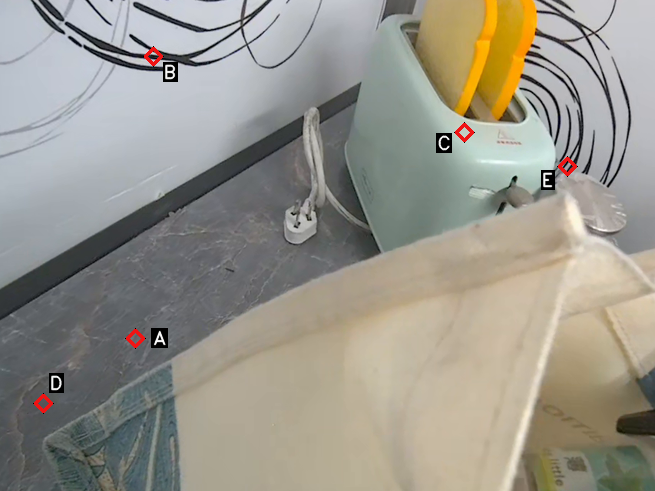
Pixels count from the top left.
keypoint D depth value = 391 mm
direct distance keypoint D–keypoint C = 352 mm
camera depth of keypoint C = 410 mm
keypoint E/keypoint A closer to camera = keypoint A
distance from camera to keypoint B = 476 mm
